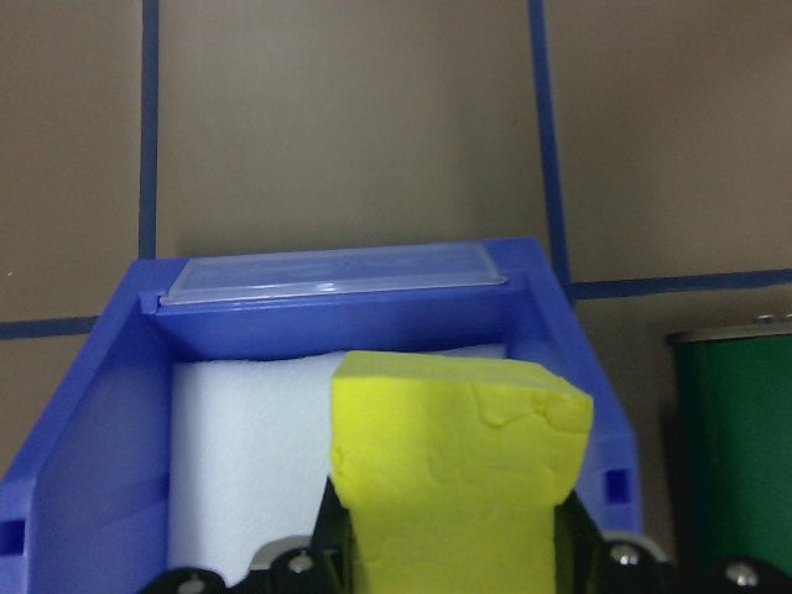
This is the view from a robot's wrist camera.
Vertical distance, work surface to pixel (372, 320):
5 cm.
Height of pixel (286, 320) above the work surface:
6 cm.
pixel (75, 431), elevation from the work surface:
11 cm.
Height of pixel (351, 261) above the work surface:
6 cm.
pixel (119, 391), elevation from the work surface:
8 cm.
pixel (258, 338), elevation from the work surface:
4 cm.
